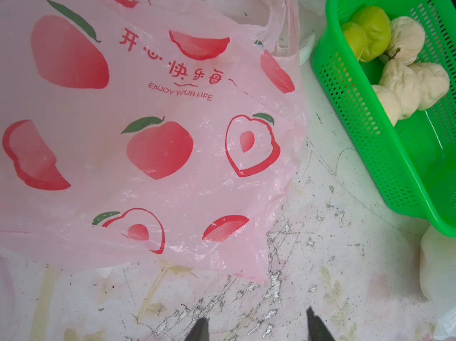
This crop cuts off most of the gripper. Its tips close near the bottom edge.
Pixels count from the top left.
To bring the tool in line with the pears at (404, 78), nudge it right.
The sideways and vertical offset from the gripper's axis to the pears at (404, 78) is 230 mm to the right and 69 mm up.
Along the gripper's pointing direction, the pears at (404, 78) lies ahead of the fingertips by 356 mm.
